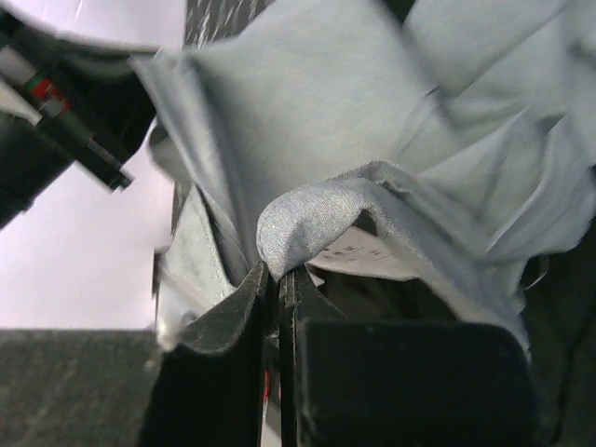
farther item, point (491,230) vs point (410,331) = point (491,230)
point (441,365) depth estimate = 0.032 meters
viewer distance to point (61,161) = 0.202 meters
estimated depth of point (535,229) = 0.194 meters
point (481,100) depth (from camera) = 0.222 meters
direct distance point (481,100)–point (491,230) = 0.084 meters
